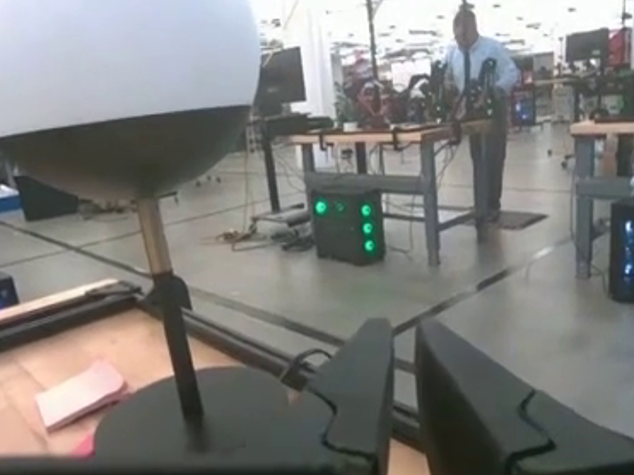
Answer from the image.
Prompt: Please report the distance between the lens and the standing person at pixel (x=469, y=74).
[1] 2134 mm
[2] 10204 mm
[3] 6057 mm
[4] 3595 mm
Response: 4

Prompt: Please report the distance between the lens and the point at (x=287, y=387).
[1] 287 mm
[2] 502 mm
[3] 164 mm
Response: 2

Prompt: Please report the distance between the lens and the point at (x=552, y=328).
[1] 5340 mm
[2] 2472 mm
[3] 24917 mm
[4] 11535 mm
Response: 2

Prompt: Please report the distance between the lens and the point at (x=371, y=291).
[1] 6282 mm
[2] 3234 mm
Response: 2

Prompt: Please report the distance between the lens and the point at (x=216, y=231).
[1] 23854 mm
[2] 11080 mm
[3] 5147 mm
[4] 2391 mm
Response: 3

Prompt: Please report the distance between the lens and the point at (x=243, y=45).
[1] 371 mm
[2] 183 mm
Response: 1

